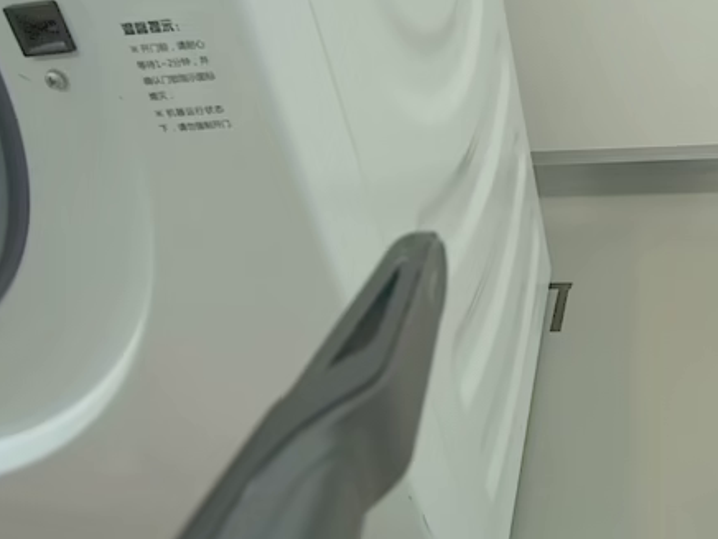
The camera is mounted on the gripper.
[INFO] the point at column 676, row 93 distance from viewpoint: 828 mm
[INFO] the point at column 587, row 96 compared to the point at column 366, row 449, nearer: the point at column 366, row 449
[INFO] closer one (the point at column 2, row 388, the point at column 484, row 139): the point at column 2, row 388
[INFO] distance from camera to the point at column 119, row 437: 443 mm
[INFO] estimated depth of the point at column 293, row 84: 321 mm
[INFO] Distance (the point at column 366, row 449, the point at column 293, row 84): 253 mm
